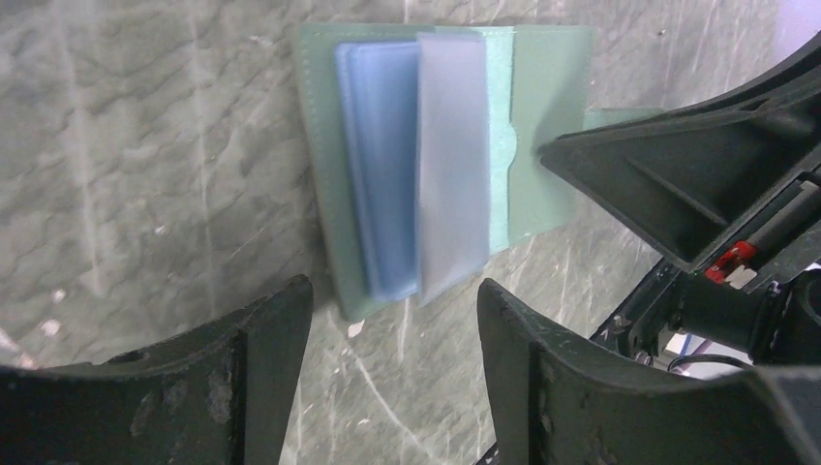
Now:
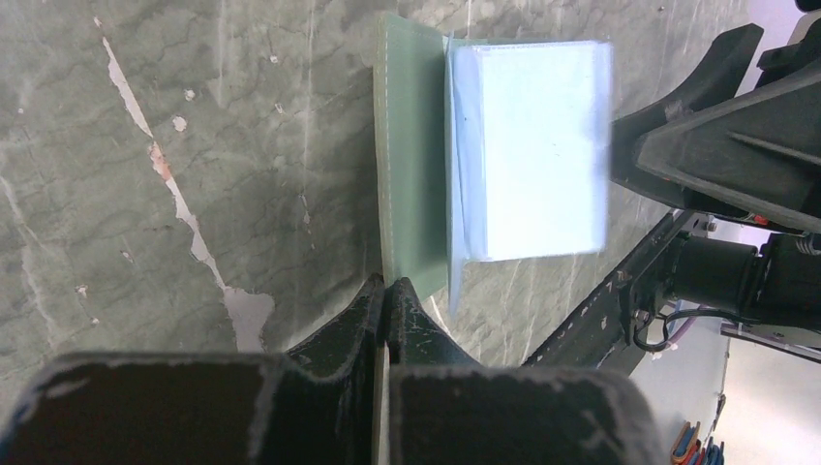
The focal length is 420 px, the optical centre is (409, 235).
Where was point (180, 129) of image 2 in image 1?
[53, 332]
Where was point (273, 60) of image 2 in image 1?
[159, 231]
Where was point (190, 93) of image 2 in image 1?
[59, 294]
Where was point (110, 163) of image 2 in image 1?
out of view
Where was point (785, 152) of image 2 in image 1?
moved
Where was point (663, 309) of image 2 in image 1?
[670, 344]
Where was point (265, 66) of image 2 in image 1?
[150, 240]
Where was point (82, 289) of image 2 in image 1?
out of view
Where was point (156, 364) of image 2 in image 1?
on the gripper
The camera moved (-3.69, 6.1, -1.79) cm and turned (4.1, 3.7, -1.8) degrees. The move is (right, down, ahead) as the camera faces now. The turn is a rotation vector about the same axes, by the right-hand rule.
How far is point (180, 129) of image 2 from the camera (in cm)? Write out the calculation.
Match in image 1: (53, 332)
Lens distortion: small
Corrected for the turn = (53, 332) rotated by (-4.1, -3.7, 1.8) degrees = (-8, 359)
Parallax in y = 359 − 129 = 230 px
Pixels from centre = 359 − 235 = 124 px
Depth = (focal length × move down − pixels from centre × move ahead) / parallax = (420 × 6.1 − 124 × (-1.79)) / 230 = (2562 − (-221.96)) / 230 = 2783.96 / 230 = 12.1 cm
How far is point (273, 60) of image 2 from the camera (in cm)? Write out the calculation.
Match in image 1: (159, 231)
Lens distortion: small
Corrected for the turn = (159, 231) rotated by (-4.1, -3.7, 1.8) degrees = (120, 253)
Parallax in y = 253 − 60 = 193 px
Pixels from centre = 253 − 235 = 18 px
Depth = (focal length × move down − pixels from centre × move ahead) / parallax = (420 × 6.1 − 18 × (-1.79)) / 193 = (2562 − (-32.22)) / 193 = 2594.22 / 193 = 13.4 cm
